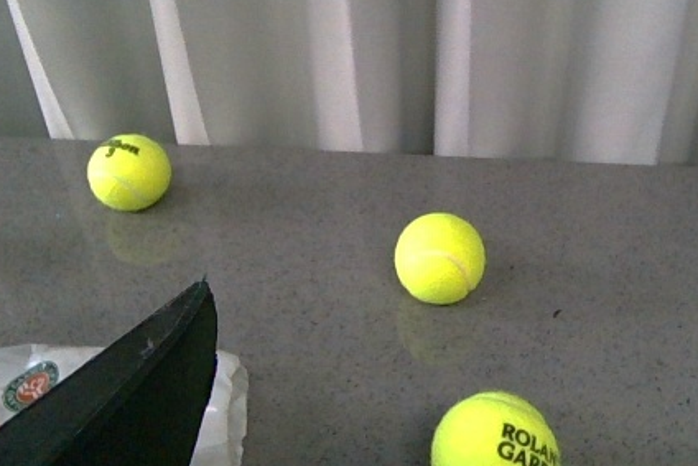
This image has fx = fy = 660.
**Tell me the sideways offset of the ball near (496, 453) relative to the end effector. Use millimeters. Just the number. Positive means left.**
-26

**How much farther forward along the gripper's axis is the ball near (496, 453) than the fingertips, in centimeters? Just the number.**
12.5

